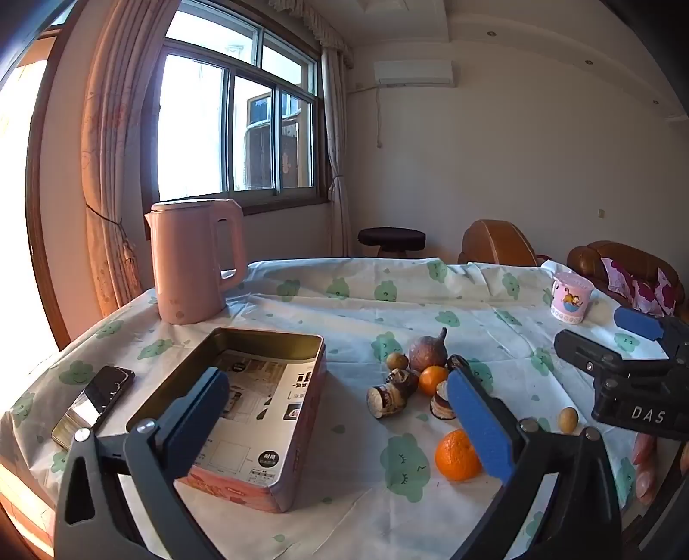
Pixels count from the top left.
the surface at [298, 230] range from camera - 2.02 m
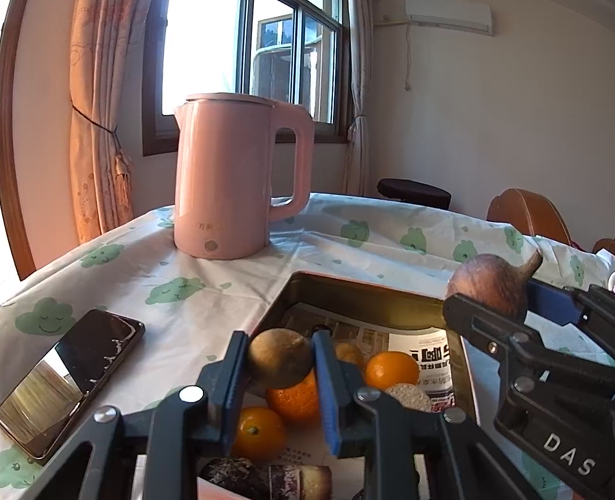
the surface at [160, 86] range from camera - 0.86 m
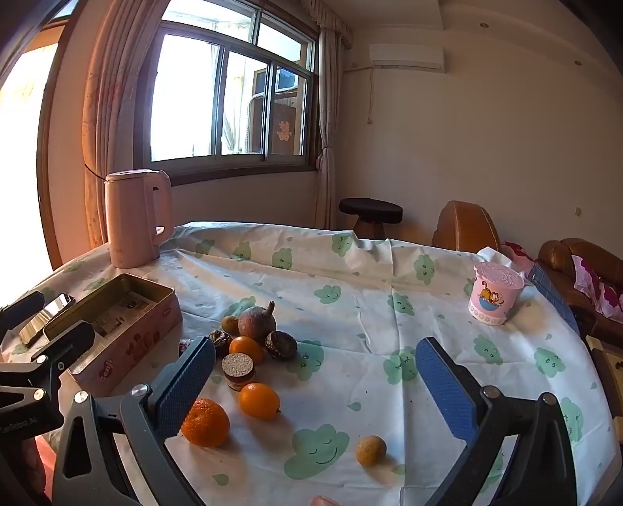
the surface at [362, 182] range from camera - 2.50 m
